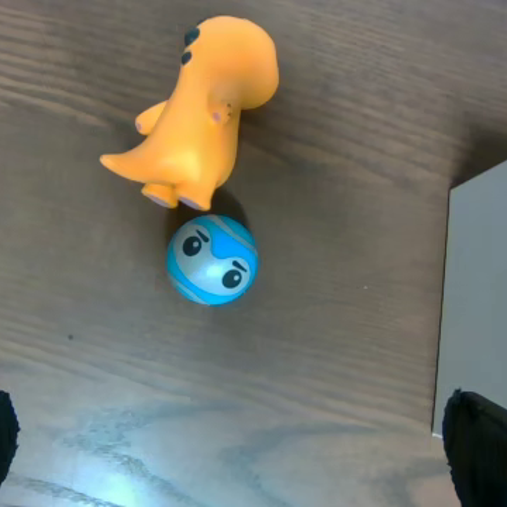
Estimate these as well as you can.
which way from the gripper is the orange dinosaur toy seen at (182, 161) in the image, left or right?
Left
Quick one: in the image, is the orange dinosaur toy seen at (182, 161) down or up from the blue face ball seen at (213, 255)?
Up
